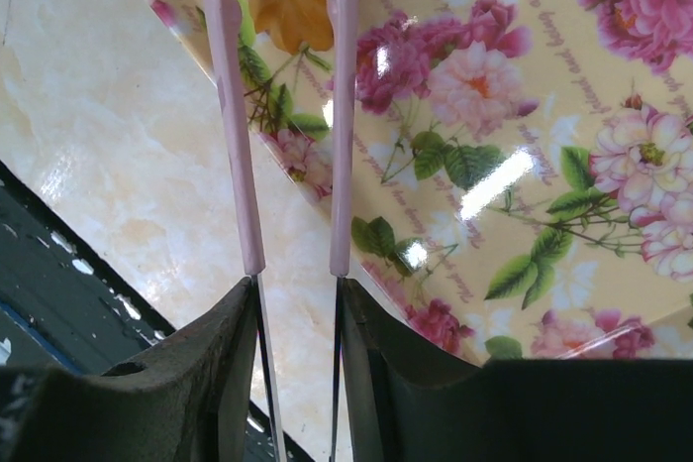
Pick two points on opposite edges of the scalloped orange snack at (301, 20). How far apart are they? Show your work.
True size: about 2.8 cm
Edges: (253, 20), (329, 20)
Size in the image = 329 - 253 = 76 px
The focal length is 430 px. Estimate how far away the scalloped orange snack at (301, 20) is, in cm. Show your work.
Depth = focal length * true size / size in the image = 430 * 2.8 / 76 = 15.8 cm
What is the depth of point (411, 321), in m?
0.177
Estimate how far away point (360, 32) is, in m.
0.155
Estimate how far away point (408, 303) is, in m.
0.180
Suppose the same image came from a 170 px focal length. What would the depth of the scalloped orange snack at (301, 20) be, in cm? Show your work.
Depth = focal length * true size / size in the image = 170 * 2.8 / 76 = 6.3 cm
